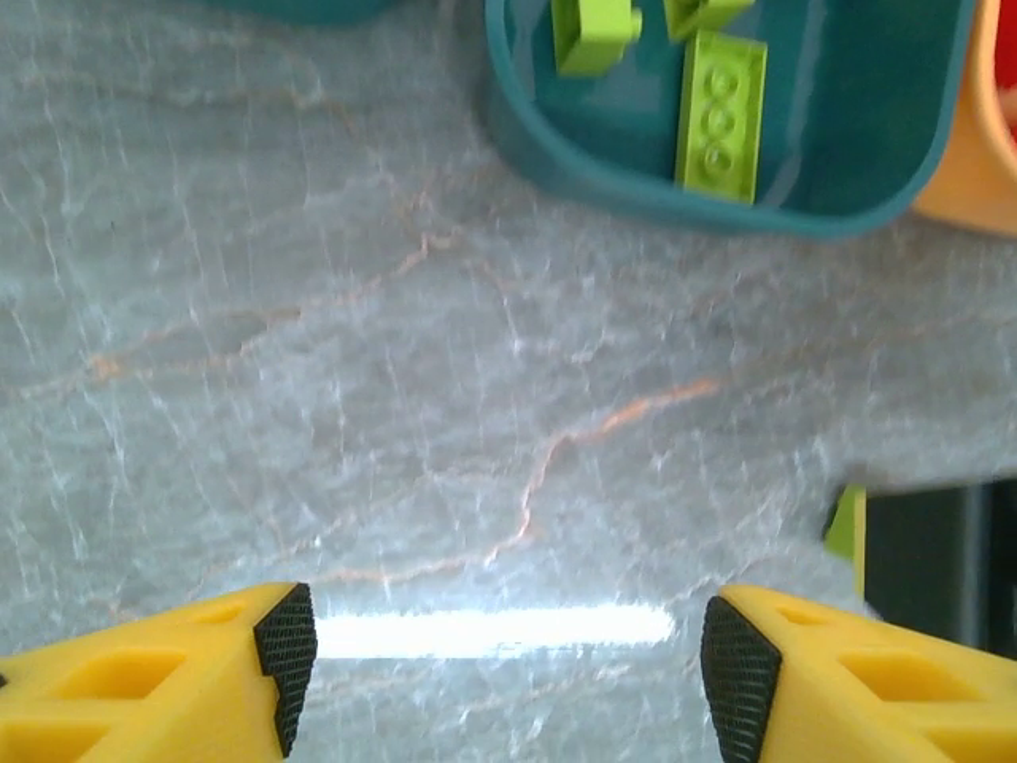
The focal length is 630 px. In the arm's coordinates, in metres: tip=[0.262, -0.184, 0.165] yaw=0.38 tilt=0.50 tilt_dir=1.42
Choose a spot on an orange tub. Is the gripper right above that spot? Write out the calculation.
Orange tub: at (973, 186)
Going straight down, the gripper lands at: (408, 464)
Gap right in the image: about 0.206 m
Gap up in the image: about 0.101 m
Image right, in the arm's axes = (cos(yaw), sin(yaw)) = (cos(0.38), sin(0.38)) = (0.929, 0.371)
Image up, in the arm's axes = (-sin(yaw), cos(yaw)) = (-0.371, 0.929)
Move = gap right * image right + gap up * image up = 0.206 * (0.929, 0.371) + 0.101 * (-0.371, 0.929) = (0.154, 0.170) m
Target = tip + move = (0.262, -0.184) + (0.154, 0.170) = (0.416, -0.014) m
Length of the move = sqrt(0.154^2 + 0.170^2) = 0.229 m
Lined up (within 0.02 m)? 0.229 >= 0.02, so no
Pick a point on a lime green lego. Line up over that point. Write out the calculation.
Lime green lego: at (725, 67)
Going straight down, the gripper lands at: (408, 464)
Gap right in the image: about 0.127 m
Gap up in the image: about 0.155 m
Image right, in the arm's axes = (cos(yaw), sin(yaw)) = (cos(0.38), sin(0.38)) = (0.929, 0.371)
Image up, in the arm's axes = (-sin(yaw), cos(yaw)) = (-0.371, 0.929)
Move = gap right * image right + gap up * image up = 0.127 * (0.929, 0.371) + 0.155 * (-0.371, 0.929) = (0.060, 0.191) m
Target = tip + move = (0.262, -0.184) + (0.060, 0.191) = (0.322, 0.007) m
Length of the move = sqrt(0.060^2 + 0.191^2) = 0.200 m
Already lined up (within 0.02 m)? 0.200 >= 0.02, so no
